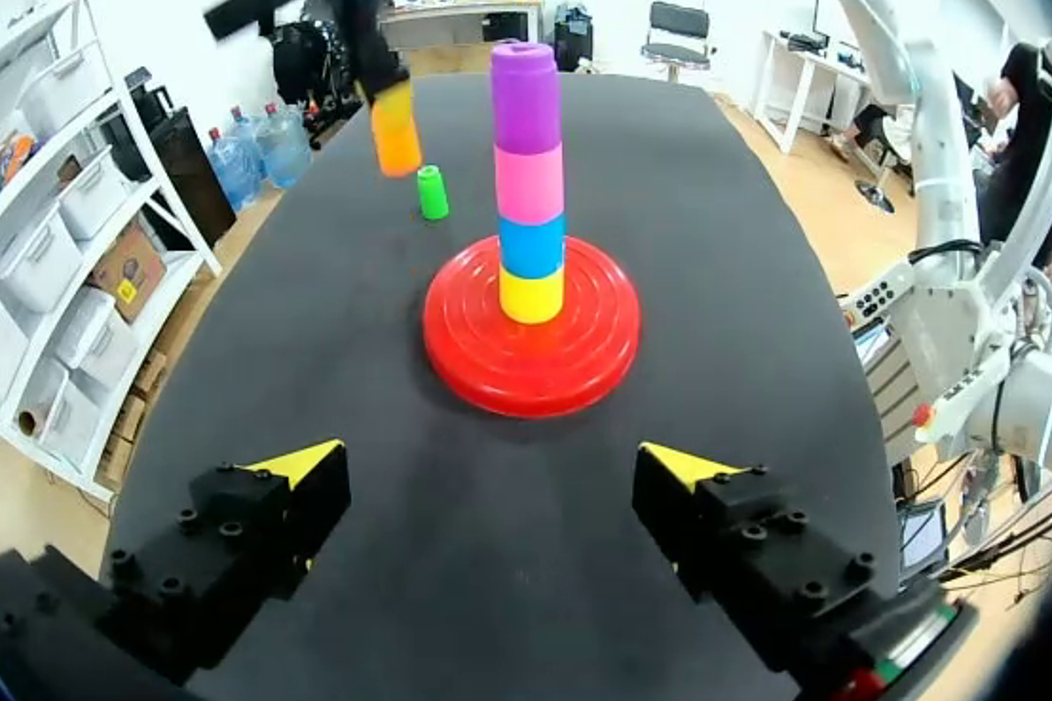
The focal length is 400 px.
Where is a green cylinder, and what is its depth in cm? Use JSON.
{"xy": [430, 192], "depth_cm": 39.7}
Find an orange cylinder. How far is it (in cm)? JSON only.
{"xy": [397, 135], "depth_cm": 26.9}
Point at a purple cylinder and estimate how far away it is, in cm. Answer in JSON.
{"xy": [526, 97], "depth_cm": 18.0}
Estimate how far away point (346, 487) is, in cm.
10.3
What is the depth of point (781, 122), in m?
2.070
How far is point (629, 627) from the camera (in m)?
0.165
